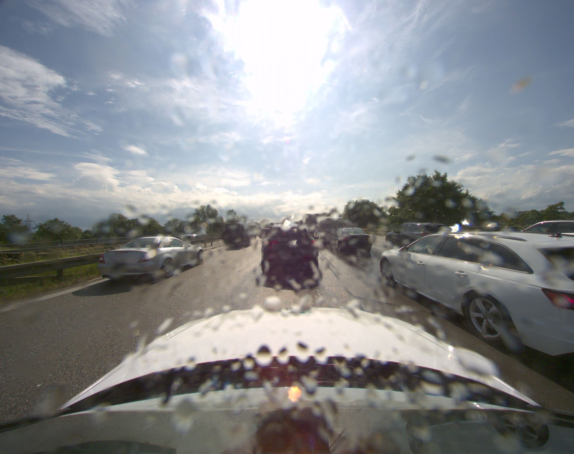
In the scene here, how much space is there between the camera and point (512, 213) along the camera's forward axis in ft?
81.5

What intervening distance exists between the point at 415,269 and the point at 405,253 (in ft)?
1.77

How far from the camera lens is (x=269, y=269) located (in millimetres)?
6927

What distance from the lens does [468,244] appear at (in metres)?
3.59

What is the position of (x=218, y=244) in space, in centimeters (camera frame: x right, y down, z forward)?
(-629, 164, 1869)

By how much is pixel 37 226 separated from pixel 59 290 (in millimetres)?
72859

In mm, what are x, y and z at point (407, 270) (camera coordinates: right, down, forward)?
(2472, 937, 4559)

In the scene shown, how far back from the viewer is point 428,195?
28591 millimetres

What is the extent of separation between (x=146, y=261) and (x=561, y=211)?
34.8 meters

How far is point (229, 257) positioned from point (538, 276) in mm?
10878

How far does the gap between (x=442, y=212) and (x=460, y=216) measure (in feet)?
10.5

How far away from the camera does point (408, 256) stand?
4.55m

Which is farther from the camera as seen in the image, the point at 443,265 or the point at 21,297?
the point at 21,297

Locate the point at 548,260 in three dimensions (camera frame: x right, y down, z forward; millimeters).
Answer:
(2788, 367, 2324)

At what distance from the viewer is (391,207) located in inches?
1586

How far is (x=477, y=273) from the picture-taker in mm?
2941

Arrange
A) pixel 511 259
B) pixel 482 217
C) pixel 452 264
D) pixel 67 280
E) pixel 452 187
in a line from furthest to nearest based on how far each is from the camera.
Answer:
pixel 482 217
pixel 452 187
pixel 67 280
pixel 452 264
pixel 511 259

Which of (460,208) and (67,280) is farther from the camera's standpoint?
(460,208)

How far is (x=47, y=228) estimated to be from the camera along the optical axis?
174 feet

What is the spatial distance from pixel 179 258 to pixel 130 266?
72.0 inches

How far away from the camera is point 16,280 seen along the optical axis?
5.58 metres

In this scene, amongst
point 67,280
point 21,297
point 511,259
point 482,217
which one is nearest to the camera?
point 511,259

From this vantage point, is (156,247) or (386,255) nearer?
(386,255)
